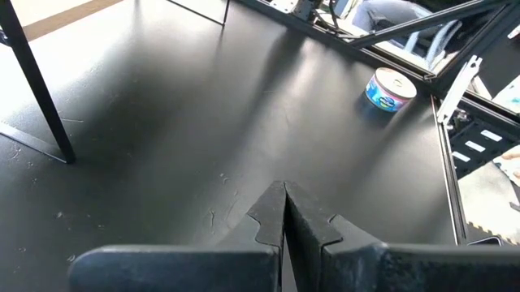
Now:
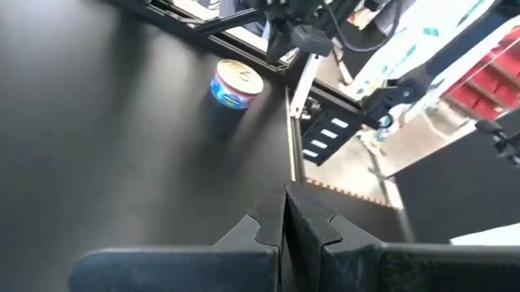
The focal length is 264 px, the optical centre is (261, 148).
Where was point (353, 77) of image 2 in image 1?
[494, 94]
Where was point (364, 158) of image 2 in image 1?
[504, 190]
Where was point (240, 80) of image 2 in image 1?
[394, 85]
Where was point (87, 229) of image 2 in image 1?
[296, 181]
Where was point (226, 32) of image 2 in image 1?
[375, 45]
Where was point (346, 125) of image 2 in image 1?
[499, 138]
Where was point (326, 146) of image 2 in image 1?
[469, 159]
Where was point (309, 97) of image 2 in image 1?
[457, 106]
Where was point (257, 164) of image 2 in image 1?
[410, 159]
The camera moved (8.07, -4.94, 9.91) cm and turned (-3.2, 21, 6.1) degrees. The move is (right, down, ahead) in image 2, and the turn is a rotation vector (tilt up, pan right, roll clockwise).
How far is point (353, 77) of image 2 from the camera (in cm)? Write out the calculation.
In image 1: (494, 94)
Lens distortion: small
Corrected for the turn = (494, 94) rotated by (3.2, -21, -6.1) degrees = (355, 75)
Parallax in x = 355 − 353 = 2 px, too small to triangulate
Depth by eye ≈ 306.4 cm
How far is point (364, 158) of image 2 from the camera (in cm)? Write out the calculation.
In image 1: (504, 190)
Lens distortion: small
Corrected for the turn = (504, 190) rotated by (3.2, -21, -6.1) degrees = (367, 152)
Parallax in y = 152 − 158 = -6 px, too small to triangulate
Depth by eye ≈ 223.8 cm
